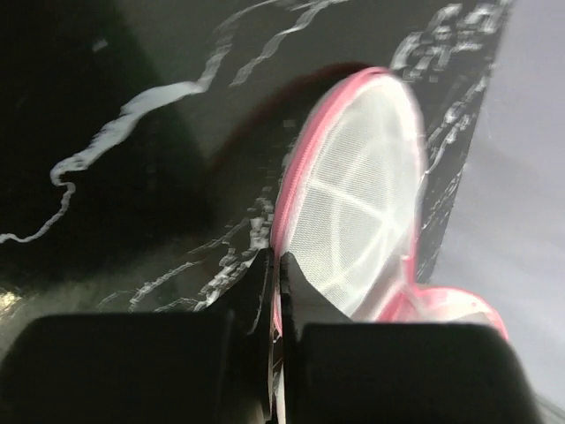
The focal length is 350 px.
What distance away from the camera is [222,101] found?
4.66 inches

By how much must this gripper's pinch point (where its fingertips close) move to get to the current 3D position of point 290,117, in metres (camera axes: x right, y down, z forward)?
(0.005, -0.062, 0.000)

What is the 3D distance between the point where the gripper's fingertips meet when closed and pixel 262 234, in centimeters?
2.8

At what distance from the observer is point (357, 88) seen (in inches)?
6.58

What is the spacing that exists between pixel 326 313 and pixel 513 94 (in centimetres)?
41.2

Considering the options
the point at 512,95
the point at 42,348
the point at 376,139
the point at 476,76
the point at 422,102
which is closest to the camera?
the point at 42,348

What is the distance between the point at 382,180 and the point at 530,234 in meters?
0.418

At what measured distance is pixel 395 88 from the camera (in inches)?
7.78

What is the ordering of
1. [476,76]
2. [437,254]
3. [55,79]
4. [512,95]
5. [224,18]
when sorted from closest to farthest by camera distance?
1. [55,79]
2. [224,18]
3. [476,76]
4. [512,95]
5. [437,254]

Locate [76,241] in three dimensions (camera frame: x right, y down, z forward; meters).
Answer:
(-0.061, 0.008, 0.101)

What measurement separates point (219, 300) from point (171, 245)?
48 mm

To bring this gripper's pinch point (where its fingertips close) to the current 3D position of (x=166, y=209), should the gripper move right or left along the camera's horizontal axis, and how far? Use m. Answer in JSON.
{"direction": "left", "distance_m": 0.040}

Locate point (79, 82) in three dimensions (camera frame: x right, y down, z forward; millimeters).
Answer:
(-50, -32, 83)

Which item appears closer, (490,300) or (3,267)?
(3,267)

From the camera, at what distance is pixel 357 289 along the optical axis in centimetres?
24.3

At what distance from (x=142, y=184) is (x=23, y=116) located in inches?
1.45

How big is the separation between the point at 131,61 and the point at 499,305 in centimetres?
79.6

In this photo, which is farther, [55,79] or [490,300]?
[490,300]

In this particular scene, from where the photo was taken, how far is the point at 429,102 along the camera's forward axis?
0.268 m

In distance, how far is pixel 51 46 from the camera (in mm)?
76

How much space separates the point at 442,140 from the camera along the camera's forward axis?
345 mm

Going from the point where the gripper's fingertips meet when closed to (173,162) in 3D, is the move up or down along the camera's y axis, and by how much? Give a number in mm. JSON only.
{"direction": "up", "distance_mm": 37}

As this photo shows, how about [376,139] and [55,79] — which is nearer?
[55,79]

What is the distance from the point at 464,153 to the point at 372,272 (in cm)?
29.5

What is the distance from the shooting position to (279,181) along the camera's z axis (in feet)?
0.541

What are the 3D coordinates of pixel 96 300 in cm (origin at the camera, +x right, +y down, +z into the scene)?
(-6.4, 2.9, 11.6)

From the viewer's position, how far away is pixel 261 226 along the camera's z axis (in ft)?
0.560
